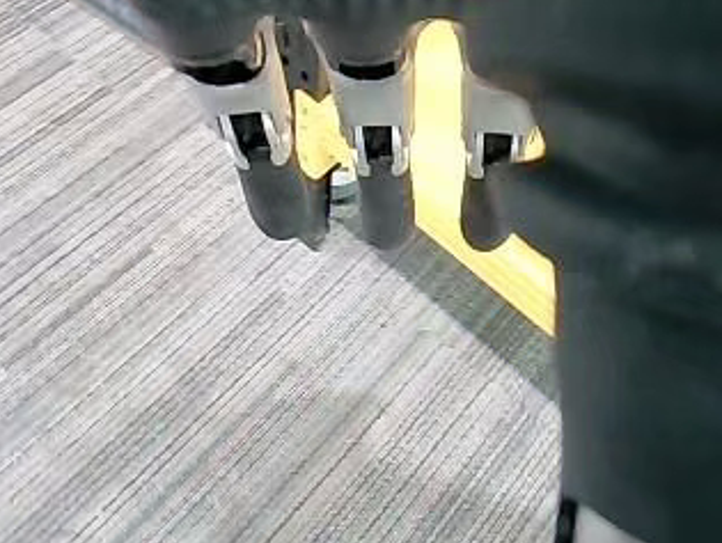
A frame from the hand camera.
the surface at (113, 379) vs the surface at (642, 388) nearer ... The surface at (642, 388).
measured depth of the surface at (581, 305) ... 6 centimeters.
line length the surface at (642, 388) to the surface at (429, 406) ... 61 centimeters.
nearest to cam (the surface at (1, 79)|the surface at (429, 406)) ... The surface at (429, 406).
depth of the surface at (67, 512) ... 59 centimeters.
